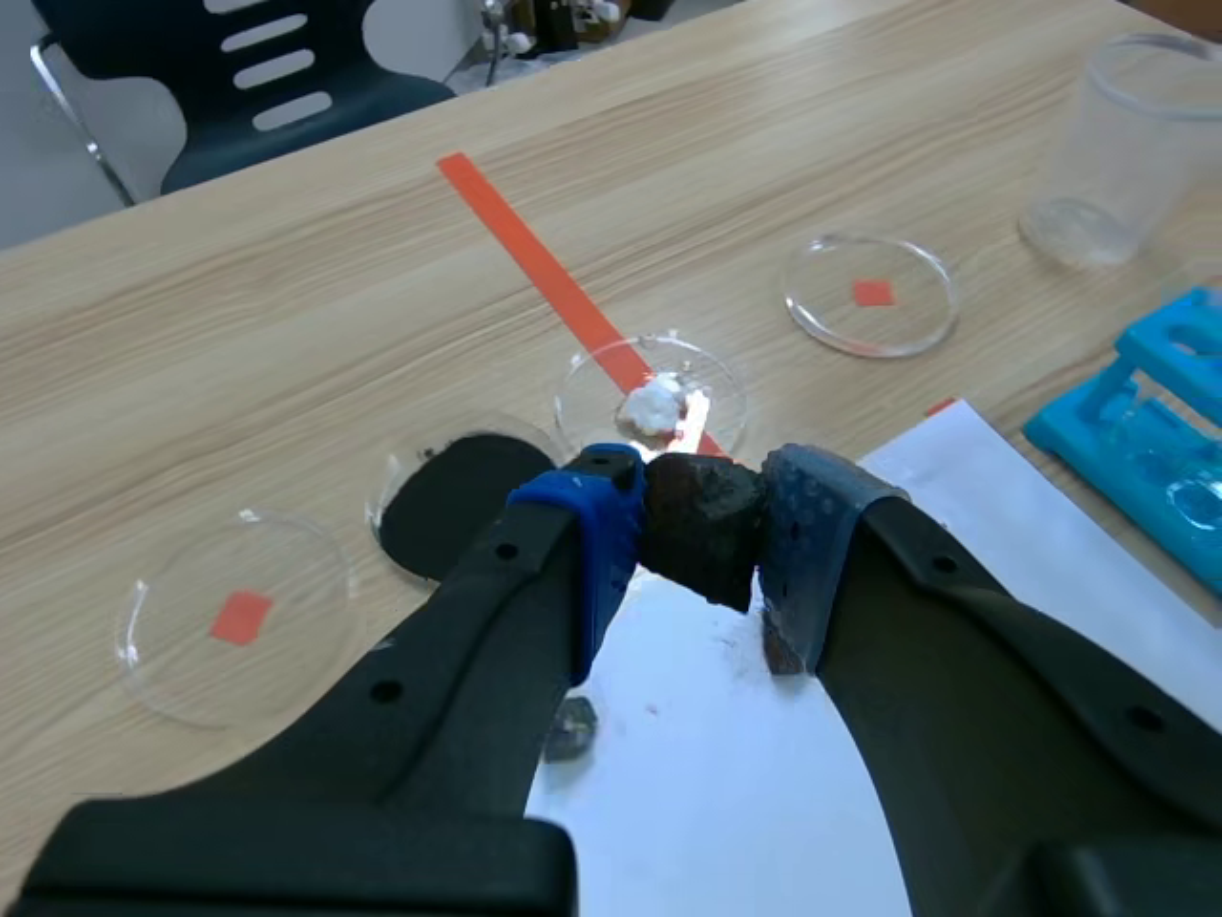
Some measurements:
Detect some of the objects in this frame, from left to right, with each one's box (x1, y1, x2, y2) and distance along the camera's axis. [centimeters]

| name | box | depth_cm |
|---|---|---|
| black chair | [31, 0, 453, 204] | 89.1 |
| clear petri dish | [116, 510, 361, 728] | 30.1 |
| clear petri dish | [365, 415, 561, 590] | 33.3 |
| black powder | [376, 434, 554, 581] | 33.2 |
| white paper sheet | [529, 403, 1222, 917] | 26.4 |
| clear petri dish | [554, 331, 748, 458] | 36.0 |
| white cotton ball | [622, 378, 684, 437] | 34.5 |
| clear petri dish | [783, 233, 959, 357] | 40.2 |
| clear plastic cup | [1020, 34, 1222, 267] | 34.3 |
| clear plastic cup | [1106, 373, 1222, 548] | 32.4 |

